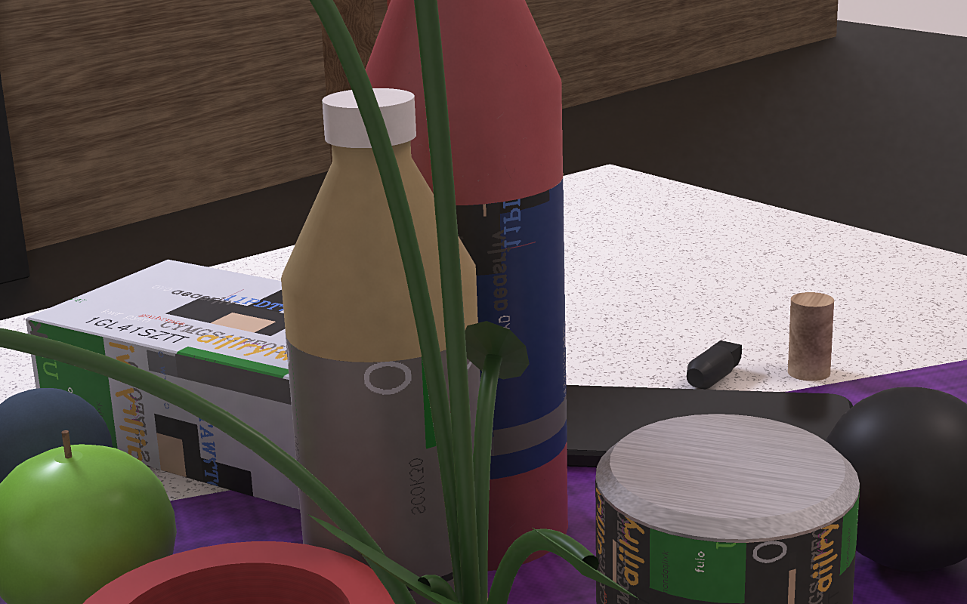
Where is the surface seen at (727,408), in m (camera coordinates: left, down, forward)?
(-0.115, 0.050, 0.696)

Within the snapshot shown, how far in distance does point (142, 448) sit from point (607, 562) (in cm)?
32.2

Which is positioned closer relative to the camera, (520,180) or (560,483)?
(520,180)

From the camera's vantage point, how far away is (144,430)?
0.669 meters

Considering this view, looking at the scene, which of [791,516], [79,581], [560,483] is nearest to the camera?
[791,516]

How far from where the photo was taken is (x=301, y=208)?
3.617m

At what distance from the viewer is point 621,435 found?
26.47 inches

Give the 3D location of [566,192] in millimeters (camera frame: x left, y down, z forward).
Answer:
(-61, -80, 1082)

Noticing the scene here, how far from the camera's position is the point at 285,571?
49.5 centimetres

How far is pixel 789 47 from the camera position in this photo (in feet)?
17.556

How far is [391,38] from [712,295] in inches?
15.32

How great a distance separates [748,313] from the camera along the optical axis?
837mm

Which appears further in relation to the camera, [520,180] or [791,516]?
[520,180]

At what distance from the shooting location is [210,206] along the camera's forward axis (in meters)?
3.656

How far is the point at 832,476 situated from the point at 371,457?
6.13 inches

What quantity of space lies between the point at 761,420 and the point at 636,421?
0.243 metres

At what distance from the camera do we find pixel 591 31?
4568 mm
